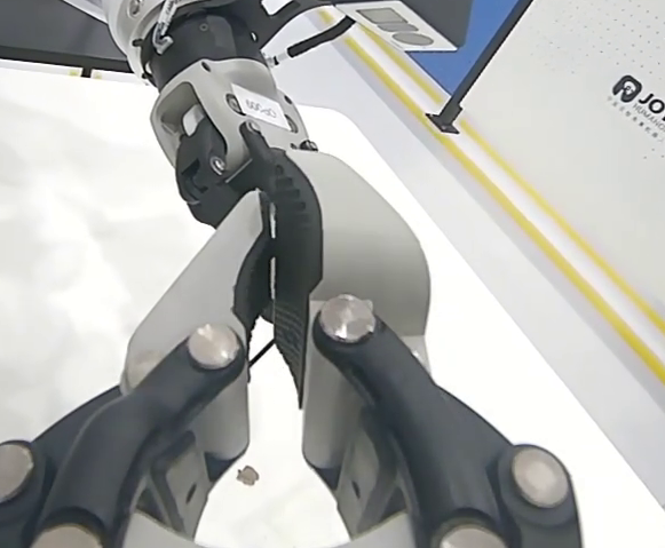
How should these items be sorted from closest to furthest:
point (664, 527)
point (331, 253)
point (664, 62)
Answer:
1. point (331, 253)
2. point (664, 527)
3. point (664, 62)

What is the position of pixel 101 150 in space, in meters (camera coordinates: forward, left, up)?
(0.453, 0.202, 0.097)

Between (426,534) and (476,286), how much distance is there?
53.6cm

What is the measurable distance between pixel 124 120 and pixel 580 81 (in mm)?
1348

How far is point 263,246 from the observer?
11.8cm

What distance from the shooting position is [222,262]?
0.362 feet

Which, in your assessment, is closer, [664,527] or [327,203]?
[327,203]

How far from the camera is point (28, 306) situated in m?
0.339

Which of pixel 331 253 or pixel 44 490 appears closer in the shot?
pixel 44 490

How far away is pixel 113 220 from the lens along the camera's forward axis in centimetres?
41.4

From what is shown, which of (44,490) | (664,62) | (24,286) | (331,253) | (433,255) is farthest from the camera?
(664,62)

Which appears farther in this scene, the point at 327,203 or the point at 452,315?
the point at 452,315

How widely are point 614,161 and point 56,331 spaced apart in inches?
57.99

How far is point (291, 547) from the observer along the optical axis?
13.00 inches

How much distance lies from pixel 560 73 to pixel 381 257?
5.242 ft

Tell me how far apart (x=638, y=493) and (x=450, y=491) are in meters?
0.515

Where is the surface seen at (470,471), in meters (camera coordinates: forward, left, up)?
(0.076, -0.016, -0.025)

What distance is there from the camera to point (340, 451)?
0.320ft

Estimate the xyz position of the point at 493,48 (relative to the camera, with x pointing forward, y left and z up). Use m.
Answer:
(1.607, -0.469, 0.643)

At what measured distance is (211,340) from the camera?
90 millimetres

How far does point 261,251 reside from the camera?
0.117 m

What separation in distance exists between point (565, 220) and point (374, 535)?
1.656 m

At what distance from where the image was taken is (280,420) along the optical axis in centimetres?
37.5
